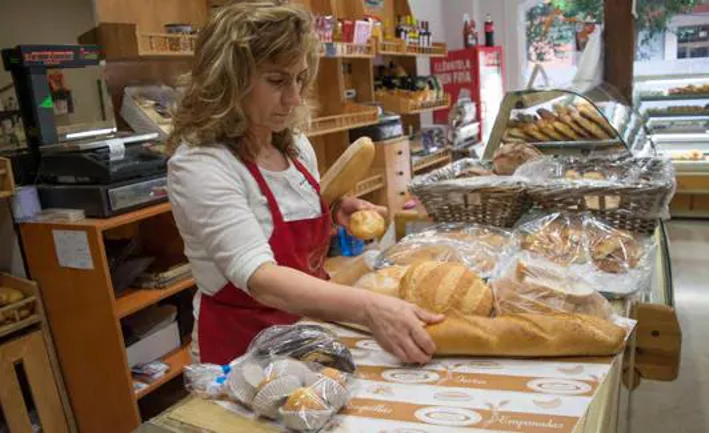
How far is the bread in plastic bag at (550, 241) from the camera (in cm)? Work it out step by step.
Opposite edges: (515, 231), (583, 231)
Physical span ≈ 16.0 cm
Apparent span = 583 − 515 = 68 px
Focal length ≈ 570 px
Distance = focal length × physical span / apparent span = 570 × 16.0 / 68 = 134.1 cm
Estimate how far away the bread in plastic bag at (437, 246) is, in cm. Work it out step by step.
Opposite edges: (375, 266), (518, 247)
Physical span ≈ 32.8 cm
Apparent span = √((518 − 375)² + (266 − 247)²) = 144 px
Distance = focal length × physical span / apparent span = 570 × 32.8 / 144 = 129.8 cm
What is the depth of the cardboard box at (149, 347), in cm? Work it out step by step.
Opposite edges: (126, 355), (179, 335)
Physical span ≈ 22.3 cm
Apparent span = √((179 − 126)² + (355 − 335)²) = 57 px
Distance = focal length × physical span / apparent span = 570 × 22.3 / 57 = 223.0 cm
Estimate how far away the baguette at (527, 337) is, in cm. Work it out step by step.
Opposite edges: (427, 333), (628, 333)
Physical span ≈ 31.5 cm
Apparent span = 628 − 427 = 201 px
Distance = focal length × physical span / apparent span = 570 × 31.5 / 201 = 89.3 cm
